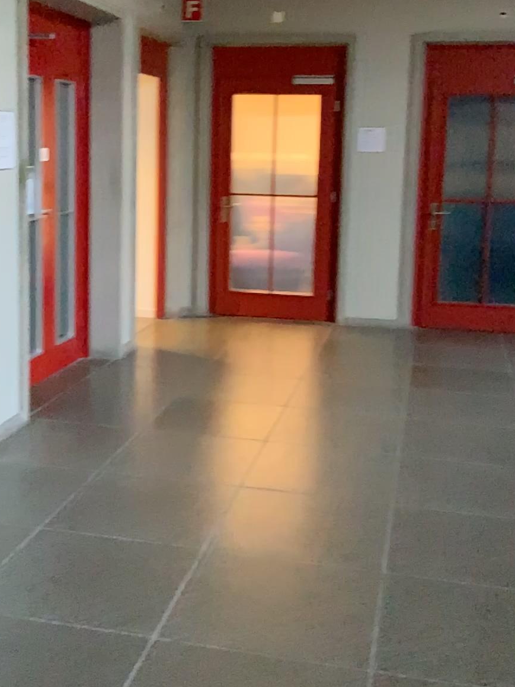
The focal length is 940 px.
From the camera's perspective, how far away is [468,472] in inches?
185

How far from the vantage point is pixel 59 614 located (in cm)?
321

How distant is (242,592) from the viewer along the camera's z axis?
135 inches

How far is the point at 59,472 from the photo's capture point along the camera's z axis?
14.8 ft

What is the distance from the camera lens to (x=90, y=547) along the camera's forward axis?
3.72 metres

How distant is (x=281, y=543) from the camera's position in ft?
12.6

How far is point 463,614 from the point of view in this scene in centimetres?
335

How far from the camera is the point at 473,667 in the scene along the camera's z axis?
303 cm
